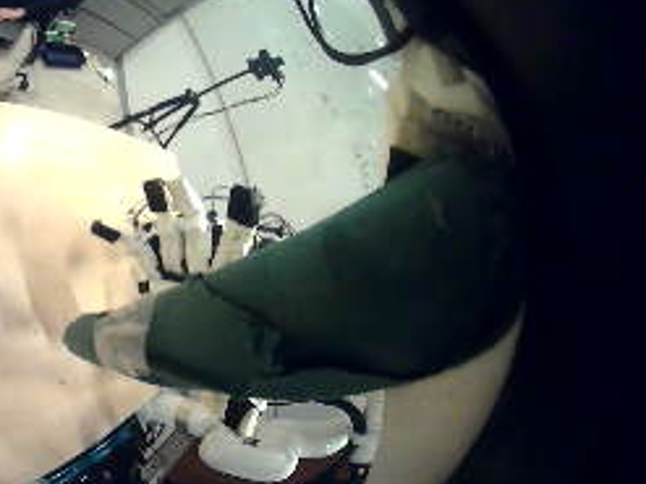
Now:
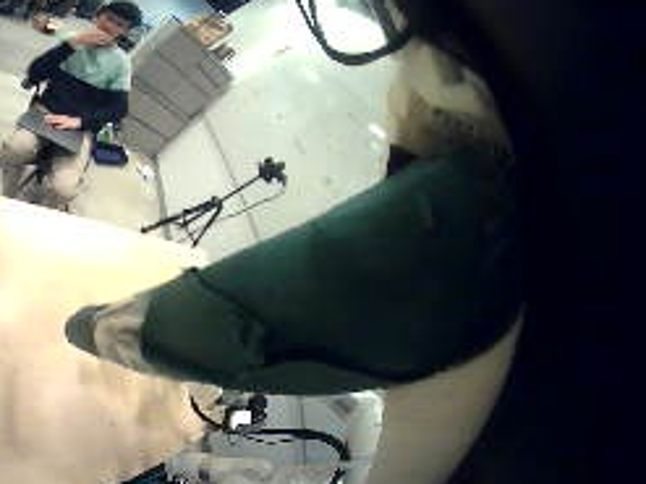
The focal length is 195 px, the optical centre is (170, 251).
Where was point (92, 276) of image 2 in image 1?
[13, 175]
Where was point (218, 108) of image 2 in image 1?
[201, 8]
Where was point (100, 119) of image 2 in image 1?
[49, 8]
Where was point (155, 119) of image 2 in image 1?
[123, 17]
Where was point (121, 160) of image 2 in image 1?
[77, 62]
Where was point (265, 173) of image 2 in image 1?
[256, 67]
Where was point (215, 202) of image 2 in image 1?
[191, 97]
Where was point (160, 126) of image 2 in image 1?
[128, 26]
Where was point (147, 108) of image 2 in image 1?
[114, 6]
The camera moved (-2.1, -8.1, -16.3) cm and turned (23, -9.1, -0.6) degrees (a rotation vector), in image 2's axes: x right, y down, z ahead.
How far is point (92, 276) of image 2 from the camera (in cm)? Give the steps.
In image 1: (13, 175)
Lens distortion: too large to triangulate
Estimated depth ~ 52.2 cm
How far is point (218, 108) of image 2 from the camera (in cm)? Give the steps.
In image 1: (201, 8)
Lens distortion: too large to triangulate
Estimated depth ~ 168.3 cm
